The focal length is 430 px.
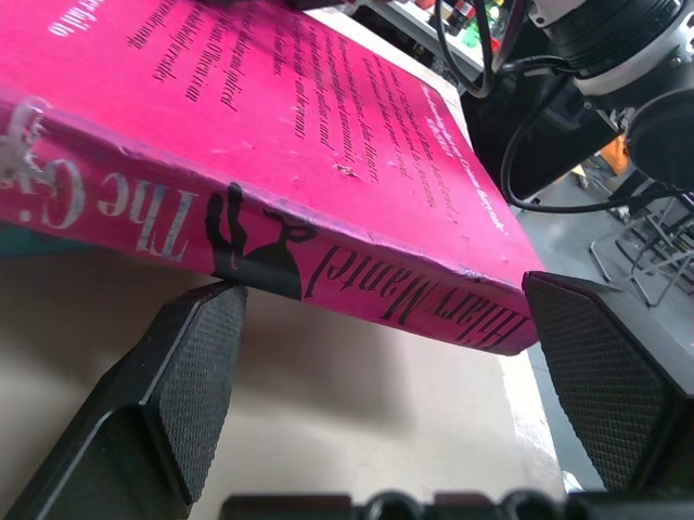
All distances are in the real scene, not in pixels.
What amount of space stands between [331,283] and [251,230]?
0.074 feet

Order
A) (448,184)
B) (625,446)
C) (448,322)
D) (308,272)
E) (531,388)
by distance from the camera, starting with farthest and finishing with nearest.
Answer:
(531,388) → (448,184) → (448,322) → (308,272) → (625,446)

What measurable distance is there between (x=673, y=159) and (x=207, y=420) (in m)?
0.277

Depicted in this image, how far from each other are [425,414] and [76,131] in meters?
0.126

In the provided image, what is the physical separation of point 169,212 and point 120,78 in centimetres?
3.2

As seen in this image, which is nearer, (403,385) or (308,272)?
(308,272)

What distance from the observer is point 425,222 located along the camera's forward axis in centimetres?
11.3

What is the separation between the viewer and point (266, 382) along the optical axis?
0.119 metres

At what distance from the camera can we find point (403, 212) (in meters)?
0.110

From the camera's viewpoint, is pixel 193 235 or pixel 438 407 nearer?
pixel 193 235

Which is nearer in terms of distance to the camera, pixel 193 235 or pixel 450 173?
pixel 193 235

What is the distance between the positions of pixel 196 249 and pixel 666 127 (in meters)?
0.258

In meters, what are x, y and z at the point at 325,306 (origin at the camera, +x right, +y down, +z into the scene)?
(-0.005, 0.010, 0.101)

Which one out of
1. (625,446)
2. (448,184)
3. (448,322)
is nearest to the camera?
(625,446)

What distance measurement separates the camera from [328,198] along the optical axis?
0.095m

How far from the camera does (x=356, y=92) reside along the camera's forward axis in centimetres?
16.1

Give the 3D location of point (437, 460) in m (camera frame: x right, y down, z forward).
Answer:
(0.029, 0.062, 0.134)

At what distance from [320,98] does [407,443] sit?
113 mm

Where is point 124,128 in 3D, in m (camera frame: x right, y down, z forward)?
(-0.038, -0.023, 0.073)

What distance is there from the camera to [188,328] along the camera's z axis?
7.1 centimetres

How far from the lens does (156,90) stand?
0.296ft

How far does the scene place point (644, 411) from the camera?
0.063 metres

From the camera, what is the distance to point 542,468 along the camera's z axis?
0.158 metres
